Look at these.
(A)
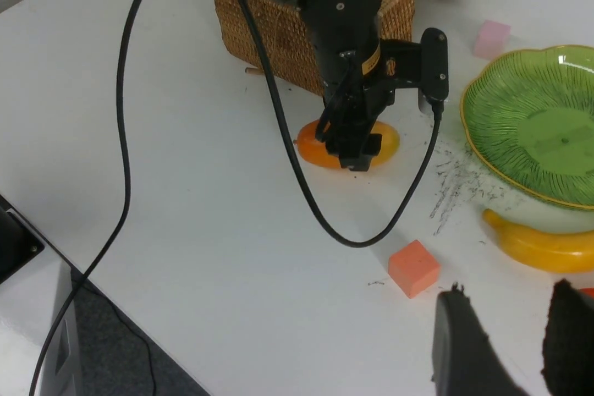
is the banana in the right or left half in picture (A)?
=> Right
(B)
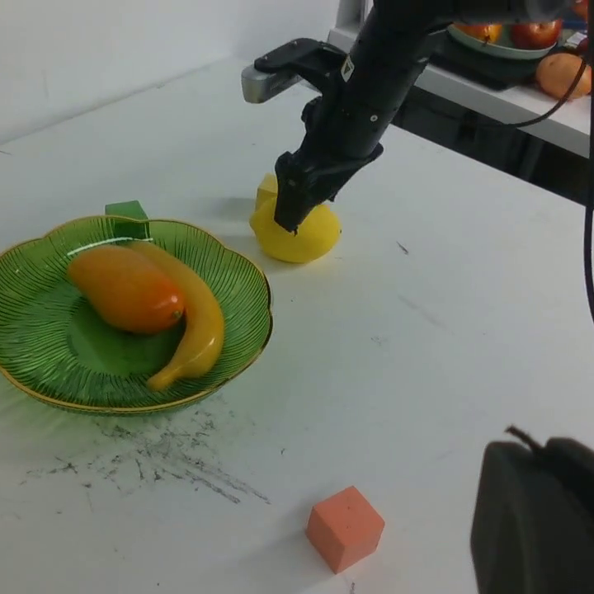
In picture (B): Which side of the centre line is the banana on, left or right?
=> Left
